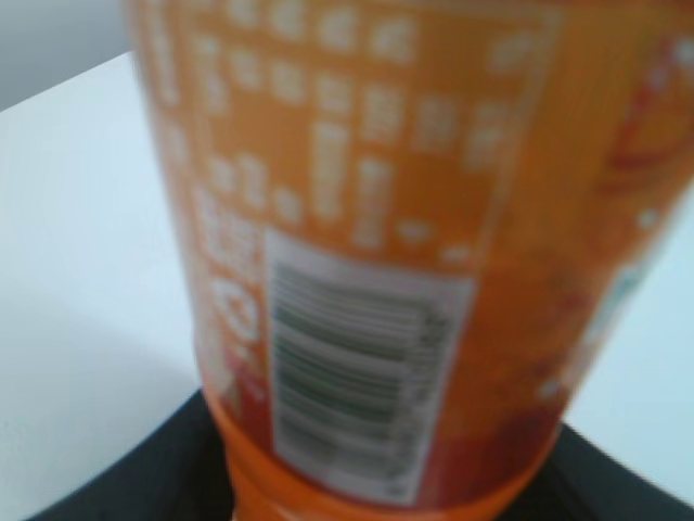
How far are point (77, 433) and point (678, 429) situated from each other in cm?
20.9

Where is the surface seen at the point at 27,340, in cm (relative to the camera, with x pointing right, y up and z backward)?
(-12.4, -3.8, -20.9)

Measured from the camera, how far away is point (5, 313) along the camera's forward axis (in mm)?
218

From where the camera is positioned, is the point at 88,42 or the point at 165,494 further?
the point at 88,42

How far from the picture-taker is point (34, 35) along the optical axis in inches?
16.41

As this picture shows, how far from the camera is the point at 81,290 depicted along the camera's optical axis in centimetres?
23.0

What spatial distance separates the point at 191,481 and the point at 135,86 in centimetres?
35.3

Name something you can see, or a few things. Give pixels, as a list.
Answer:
- bottle [369, 217]

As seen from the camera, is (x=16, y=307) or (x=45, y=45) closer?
(x=16, y=307)

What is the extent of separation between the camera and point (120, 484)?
0.074m

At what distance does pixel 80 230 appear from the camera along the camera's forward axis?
0.258m

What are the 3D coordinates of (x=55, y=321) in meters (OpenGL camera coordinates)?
(-0.117, -0.032, -0.216)

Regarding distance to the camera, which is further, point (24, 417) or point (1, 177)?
point (1, 177)

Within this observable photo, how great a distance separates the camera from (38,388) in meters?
0.193

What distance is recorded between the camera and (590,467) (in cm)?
7.8

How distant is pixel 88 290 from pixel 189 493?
177mm

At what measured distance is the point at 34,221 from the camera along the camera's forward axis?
261mm

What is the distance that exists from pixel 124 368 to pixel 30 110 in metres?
0.225
